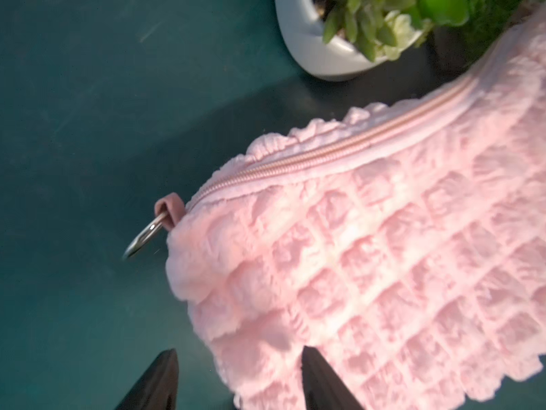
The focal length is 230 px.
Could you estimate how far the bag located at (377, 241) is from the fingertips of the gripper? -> 0.079 m.
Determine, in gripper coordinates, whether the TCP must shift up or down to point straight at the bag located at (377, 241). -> Up.
